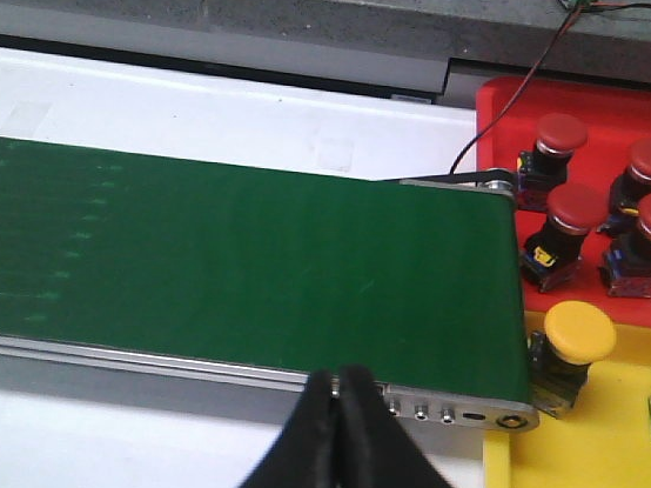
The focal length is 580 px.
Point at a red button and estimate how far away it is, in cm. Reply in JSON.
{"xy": [563, 133], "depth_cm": 42.0}
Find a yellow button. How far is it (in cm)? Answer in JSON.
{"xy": [581, 333], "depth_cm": 31.5}
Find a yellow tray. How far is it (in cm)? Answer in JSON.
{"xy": [578, 483], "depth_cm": 34.0}
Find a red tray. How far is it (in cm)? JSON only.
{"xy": [617, 115], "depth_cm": 53.3}
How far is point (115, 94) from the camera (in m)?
0.552
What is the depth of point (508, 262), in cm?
35.4
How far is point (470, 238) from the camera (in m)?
0.364
